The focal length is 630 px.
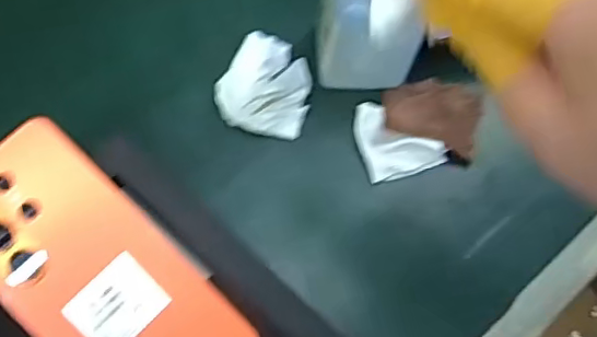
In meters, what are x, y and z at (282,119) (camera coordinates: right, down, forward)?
(-0.011, -0.029, 0.382)

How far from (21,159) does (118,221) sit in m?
0.060

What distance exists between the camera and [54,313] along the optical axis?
29.9 centimetres

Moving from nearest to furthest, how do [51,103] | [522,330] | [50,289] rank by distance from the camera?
[50,289] → [522,330] → [51,103]

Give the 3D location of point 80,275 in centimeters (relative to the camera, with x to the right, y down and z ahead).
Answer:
(-11.0, 5.4, 30.8)

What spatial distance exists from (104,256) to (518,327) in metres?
0.224

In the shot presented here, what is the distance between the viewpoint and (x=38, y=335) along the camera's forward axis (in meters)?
0.295

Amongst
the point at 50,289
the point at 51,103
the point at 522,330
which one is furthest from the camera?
the point at 51,103

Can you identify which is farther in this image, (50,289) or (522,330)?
(522,330)

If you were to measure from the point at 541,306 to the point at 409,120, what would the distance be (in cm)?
12.7

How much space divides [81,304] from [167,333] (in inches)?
1.78

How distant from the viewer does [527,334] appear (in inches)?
13.73

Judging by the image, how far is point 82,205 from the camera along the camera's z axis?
0.316 m

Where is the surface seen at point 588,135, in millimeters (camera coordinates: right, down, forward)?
(88, -10, 201)

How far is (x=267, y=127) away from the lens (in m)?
0.378

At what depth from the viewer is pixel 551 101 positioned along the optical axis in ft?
0.669

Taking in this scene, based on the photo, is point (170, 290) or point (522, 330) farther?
point (522, 330)

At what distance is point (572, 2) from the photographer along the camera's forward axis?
18.5cm

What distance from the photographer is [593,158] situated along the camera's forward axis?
0.205 meters

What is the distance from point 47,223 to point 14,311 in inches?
1.80

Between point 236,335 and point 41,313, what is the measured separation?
0.098 metres

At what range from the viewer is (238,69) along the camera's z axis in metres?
0.381

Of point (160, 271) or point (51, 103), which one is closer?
point (160, 271)
